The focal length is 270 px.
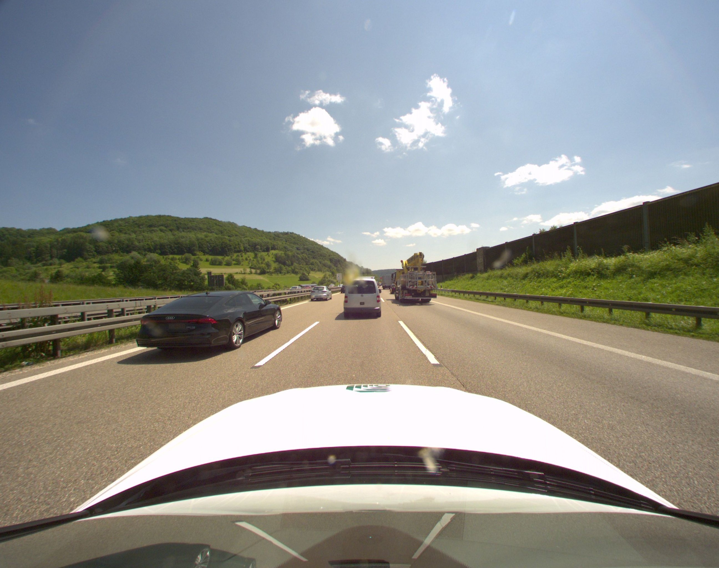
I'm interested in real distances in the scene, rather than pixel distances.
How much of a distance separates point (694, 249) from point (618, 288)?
297cm

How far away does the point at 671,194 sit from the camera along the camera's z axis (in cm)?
1406

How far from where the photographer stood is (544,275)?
2066cm

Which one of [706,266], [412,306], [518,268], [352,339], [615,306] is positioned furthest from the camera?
[518,268]

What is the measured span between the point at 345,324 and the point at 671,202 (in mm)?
18161

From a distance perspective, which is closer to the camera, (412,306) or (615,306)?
(615,306)

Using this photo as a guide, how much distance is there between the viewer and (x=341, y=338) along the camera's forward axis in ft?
24.8

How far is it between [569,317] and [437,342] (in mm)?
7564

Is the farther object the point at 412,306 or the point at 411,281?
the point at 411,281

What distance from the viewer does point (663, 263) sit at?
40.3 feet

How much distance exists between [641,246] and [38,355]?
25734mm

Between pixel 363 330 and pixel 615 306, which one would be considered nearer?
pixel 363 330

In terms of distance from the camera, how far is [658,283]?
38.9 feet

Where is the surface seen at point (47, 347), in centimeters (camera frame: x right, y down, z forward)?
(-739, 149, 627)

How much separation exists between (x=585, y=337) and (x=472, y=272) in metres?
34.2

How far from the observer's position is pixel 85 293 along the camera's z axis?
2778 cm

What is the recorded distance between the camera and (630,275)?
13666 mm

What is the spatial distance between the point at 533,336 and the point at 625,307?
4.75 meters

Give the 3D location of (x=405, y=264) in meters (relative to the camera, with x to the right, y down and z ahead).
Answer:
(3.76, -1.68, 24.90)

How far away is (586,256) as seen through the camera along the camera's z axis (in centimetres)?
1871

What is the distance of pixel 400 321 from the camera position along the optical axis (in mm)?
10978

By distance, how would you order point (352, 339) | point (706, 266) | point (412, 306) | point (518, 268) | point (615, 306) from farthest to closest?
point (518, 268) > point (412, 306) > point (706, 266) > point (615, 306) > point (352, 339)

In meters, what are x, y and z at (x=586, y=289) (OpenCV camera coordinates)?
(12.69, 0.39, 15.39)
